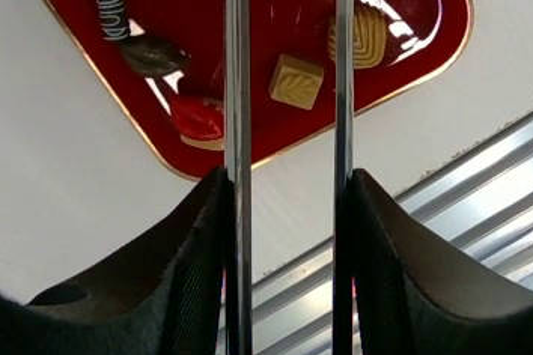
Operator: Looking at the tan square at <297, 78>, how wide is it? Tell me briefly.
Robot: Best guess: 2.2 centimeters.
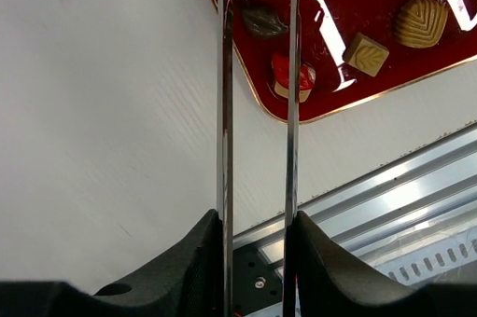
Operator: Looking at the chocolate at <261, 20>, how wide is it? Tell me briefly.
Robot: Best guess: 2.3 centimeters.
